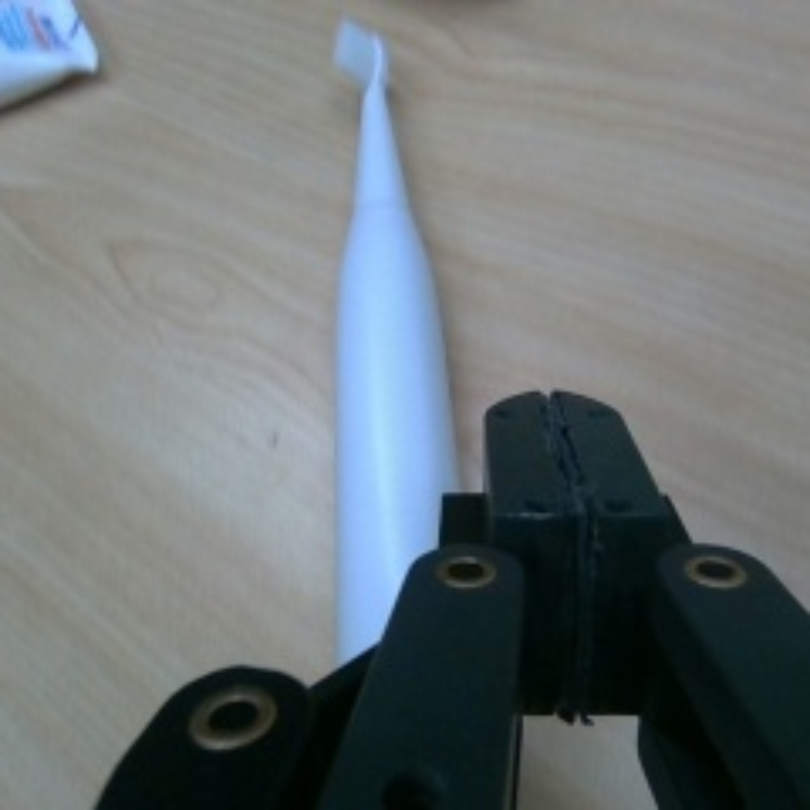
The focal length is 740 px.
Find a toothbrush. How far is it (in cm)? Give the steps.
Position in the image: (393, 393)
Edges: (340, 340), (442, 340)
Apparent span = 442 - 340 = 102 px
Real span: about 2.3 cm
Depth = focal length * real span / apparent span = 740 * 2.3 / 102 = 16.7 cm
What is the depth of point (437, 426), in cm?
15.3
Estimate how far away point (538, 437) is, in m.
0.09
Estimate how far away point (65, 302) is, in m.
0.20
